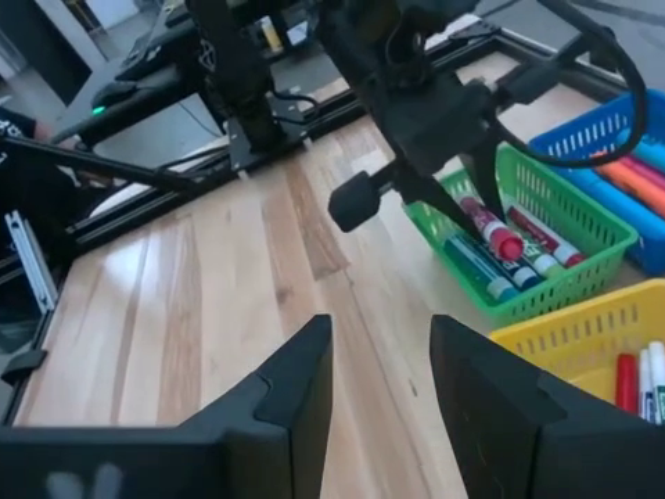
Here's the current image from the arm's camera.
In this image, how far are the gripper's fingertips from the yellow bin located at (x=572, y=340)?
21.7 cm
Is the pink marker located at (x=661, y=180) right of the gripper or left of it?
right
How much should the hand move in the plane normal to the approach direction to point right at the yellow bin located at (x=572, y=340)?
right by 13.4 cm, down by 9.2 cm
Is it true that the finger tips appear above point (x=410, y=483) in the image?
yes
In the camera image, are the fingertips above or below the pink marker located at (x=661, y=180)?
below
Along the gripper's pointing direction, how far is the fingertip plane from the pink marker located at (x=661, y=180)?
25.2 cm
